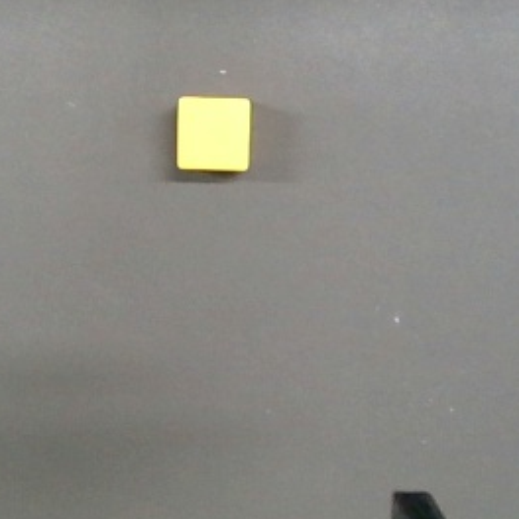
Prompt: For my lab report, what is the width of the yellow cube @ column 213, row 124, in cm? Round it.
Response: ~5 centimeters.

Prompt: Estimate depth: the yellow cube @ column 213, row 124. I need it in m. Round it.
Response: ~0.53 meters.

